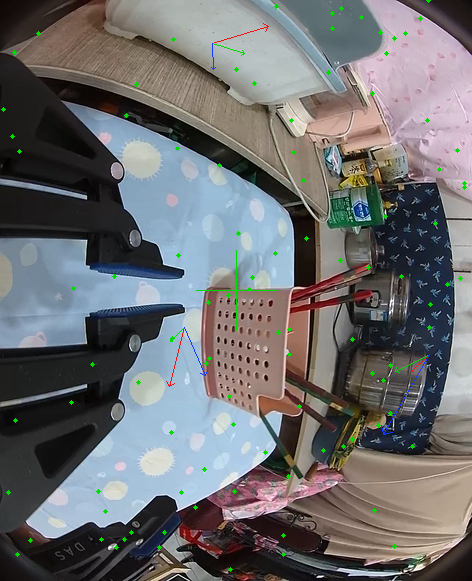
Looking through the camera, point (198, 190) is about 327 mm away.
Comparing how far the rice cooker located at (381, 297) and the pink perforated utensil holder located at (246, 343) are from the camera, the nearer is the pink perforated utensil holder.
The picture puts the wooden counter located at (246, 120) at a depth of 316 mm.
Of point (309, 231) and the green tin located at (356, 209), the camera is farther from point (309, 231).
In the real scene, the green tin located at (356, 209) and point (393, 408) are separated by 712 mm, point to point.
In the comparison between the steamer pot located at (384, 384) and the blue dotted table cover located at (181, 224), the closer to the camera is the blue dotted table cover.
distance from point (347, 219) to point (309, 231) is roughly 132 mm
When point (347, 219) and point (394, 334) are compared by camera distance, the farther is point (394, 334).
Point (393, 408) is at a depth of 590 mm.
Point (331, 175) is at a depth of 707 mm.
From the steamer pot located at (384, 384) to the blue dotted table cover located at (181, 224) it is 799 mm.
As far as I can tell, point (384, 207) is 802 mm from the camera.
